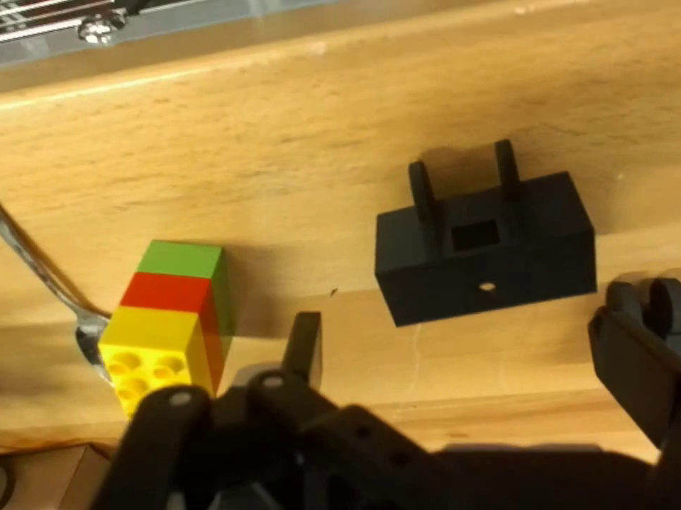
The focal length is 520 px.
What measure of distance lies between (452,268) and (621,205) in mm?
83

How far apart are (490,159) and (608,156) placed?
43 millimetres

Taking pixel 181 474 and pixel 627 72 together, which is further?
pixel 627 72

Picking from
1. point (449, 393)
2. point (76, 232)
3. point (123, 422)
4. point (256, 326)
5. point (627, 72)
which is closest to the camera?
point (627, 72)

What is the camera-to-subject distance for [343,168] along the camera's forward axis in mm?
201

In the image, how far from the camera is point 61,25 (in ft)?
0.784

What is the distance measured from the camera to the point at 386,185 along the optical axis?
0.670 ft

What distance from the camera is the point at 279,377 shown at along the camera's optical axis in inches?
4.60

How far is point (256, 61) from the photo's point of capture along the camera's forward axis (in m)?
0.175

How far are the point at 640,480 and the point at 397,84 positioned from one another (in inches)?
5.35

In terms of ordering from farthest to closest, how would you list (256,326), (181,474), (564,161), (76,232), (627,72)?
(256,326)
(76,232)
(564,161)
(627,72)
(181,474)

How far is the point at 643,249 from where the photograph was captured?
8.50 inches

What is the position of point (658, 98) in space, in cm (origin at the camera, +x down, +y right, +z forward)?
(-5.3, 10.8, 17.2)

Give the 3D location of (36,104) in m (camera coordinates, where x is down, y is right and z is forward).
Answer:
(-0.054, -0.109, 0.193)

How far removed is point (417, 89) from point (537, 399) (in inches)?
8.04

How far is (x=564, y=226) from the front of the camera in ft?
0.535

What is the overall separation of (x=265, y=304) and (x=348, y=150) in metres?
0.097

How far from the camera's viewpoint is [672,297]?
0.212 meters

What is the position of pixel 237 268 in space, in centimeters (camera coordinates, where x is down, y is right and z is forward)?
(0.6, -4.7, 24.1)

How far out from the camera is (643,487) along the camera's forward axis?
7.7cm

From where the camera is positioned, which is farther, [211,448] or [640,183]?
[640,183]

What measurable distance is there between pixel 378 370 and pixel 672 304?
5.77 inches
